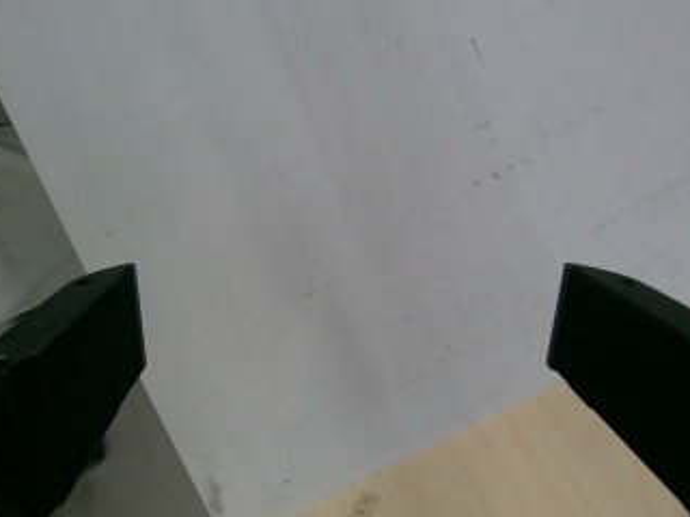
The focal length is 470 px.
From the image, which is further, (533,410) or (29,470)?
(533,410)

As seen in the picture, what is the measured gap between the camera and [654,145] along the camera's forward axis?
0.268 metres

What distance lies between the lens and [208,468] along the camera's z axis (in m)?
0.239

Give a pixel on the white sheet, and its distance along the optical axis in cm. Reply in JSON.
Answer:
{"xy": [333, 216], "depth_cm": 24.5}

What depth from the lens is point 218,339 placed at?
0.239 meters

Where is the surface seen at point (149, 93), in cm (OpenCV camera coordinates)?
(-10.0, -8.5, 23.1)

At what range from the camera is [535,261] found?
26.1 centimetres

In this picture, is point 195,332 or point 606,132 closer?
point 195,332

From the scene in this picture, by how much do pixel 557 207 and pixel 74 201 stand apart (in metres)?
0.254

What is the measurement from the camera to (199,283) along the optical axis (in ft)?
0.777

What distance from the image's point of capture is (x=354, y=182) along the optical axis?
0.809 feet

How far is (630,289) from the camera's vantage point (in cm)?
8.7

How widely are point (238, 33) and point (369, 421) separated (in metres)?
0.214

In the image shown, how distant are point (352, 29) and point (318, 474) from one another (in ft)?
0.772

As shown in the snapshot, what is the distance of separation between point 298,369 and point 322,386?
16 millimetres

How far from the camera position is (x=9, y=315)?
37.2 centimetres

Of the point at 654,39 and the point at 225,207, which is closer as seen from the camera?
the point at 225,207

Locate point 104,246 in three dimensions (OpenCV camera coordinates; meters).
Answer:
(-0.124, -0.006, 0.229)
